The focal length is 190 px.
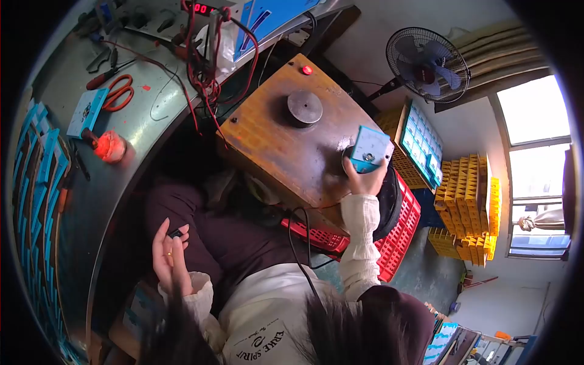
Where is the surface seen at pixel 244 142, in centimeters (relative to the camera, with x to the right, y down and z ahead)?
(-10.3, -10.9, 39.6)

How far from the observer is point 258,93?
1.340 ft

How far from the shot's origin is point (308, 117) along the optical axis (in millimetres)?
416

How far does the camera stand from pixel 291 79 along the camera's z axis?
0.438 meters

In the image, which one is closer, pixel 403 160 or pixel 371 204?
pixel 371 204

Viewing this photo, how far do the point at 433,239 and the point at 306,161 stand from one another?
73.76 inches

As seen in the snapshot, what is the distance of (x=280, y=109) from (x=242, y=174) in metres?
0.422

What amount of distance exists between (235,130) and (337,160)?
272mm

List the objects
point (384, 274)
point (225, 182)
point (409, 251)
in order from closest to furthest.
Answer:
point (384, 274) < point (225, 182) < point (409, 251)

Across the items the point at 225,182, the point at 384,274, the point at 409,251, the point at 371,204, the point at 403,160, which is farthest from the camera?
the point at 409,251

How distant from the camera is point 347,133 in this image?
1.624ft

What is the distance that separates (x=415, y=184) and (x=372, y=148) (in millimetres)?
1120

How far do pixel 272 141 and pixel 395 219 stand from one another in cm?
44.9

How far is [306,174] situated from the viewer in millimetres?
445

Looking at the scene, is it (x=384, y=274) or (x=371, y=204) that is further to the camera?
(x=384, y=274)

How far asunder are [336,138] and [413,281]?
1895 millimetres

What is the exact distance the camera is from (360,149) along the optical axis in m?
0.417

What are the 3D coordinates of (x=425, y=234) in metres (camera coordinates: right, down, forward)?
(1.395, 0.443, 1.534)

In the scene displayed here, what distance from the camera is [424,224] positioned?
1.497 metres

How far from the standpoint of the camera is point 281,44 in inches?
31.54

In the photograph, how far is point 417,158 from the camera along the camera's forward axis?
0.961m

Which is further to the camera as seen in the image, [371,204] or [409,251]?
[409,251]

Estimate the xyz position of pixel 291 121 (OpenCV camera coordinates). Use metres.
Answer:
(0.000, -0.174, 0.441)
